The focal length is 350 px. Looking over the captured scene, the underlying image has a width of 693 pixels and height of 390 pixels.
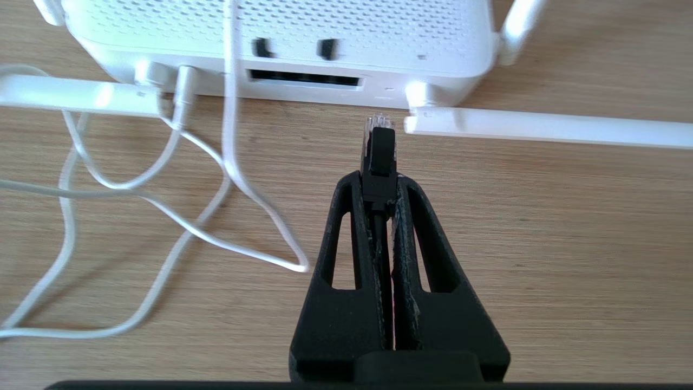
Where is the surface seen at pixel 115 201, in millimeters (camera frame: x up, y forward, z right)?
(2, 180, -120)

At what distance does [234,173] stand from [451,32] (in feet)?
0.45

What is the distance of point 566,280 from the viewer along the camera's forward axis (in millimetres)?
189

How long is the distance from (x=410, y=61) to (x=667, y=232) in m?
0.18

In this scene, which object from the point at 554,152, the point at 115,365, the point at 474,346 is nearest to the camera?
the point at 474,346

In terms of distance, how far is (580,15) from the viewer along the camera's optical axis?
9.84 inches

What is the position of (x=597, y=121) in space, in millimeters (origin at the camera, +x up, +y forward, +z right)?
(46, 191, 140)

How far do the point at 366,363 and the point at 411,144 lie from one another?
16.1 cm

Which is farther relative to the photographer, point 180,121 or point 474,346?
point 180,121

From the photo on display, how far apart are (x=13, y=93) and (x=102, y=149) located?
4.3 centimetres

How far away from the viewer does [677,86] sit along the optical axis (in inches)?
9.31

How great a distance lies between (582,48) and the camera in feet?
0.79

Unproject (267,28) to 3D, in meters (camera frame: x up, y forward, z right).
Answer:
(0.089, 0.176, -0.040)

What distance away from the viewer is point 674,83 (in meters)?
0.24

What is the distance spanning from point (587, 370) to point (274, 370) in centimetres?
15.6

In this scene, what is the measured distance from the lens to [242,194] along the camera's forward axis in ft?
0.61

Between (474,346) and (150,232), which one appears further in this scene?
(150,232)

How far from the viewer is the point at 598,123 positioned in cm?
19.1

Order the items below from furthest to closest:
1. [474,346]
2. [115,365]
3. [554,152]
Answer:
[554,152], [115,365], [474,346]

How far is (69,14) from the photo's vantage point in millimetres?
169

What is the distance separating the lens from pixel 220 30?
0.17 metres

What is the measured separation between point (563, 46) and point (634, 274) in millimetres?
156
